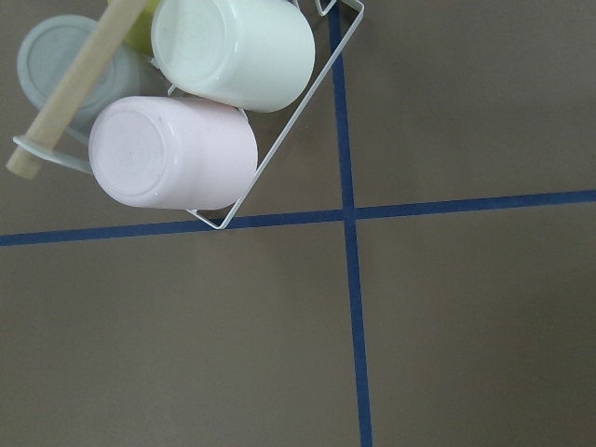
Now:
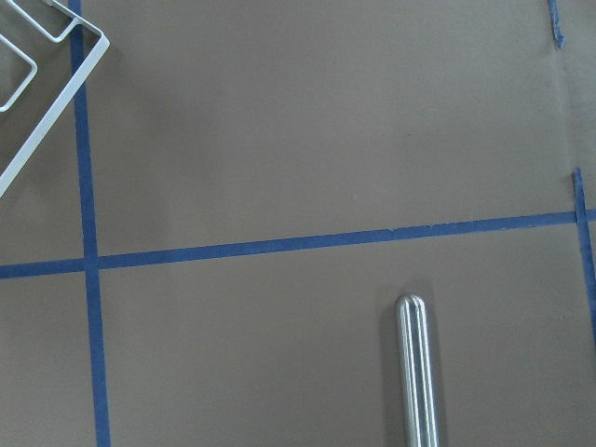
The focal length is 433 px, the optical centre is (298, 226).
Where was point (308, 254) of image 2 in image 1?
[549, 210]
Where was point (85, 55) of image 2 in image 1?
[341, 27]
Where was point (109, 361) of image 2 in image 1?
[365, 300]
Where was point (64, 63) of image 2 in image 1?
[325, 36]
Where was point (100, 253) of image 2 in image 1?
[356, 205]
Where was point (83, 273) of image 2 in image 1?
[342, 222]
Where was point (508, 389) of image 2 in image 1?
out of view
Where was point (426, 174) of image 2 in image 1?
out of view
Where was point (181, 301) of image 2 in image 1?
[428, 249]
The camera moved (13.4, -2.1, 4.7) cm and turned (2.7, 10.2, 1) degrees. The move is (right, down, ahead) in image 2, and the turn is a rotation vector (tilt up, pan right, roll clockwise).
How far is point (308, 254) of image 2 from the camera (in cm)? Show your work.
In image 1: (549, 210)
Lens distortion: small
Corrected for the turn = (549, 210) rotated by (-2.7, -10.2, -1) degrees = (454, 228)
Parallax in x = 454 - 308 = 146 px
Pixels from centre = 454 - 298 = 156 px
Depth = (focal length * move right - pixels from centre * move ahead) / parallax = (433 * 13.4 - 156 * 4.7) / 146 = (5802.2 - 733.2) / 146 = 5069 / 146 = 34.7 cm
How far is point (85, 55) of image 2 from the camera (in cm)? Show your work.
In image 1: (341, 27)
Lens distortion: small
Corrected for the turn = (341, 27) rotated by (-2.7, -10.2, -1) degrees = (260, 51)
Parallax in x = 260 - 85 = 175 px
Pixels from centre = 260 - 298 = -38 px
Depth = (focal length * move right - pixels from centre * move ahead) / parallax = (433 * 13.4 - (-38) * 4.7) / 175 = (5802.2 - (-178.6)) / 175 = 5980.8 / 175 = 34.2 cm
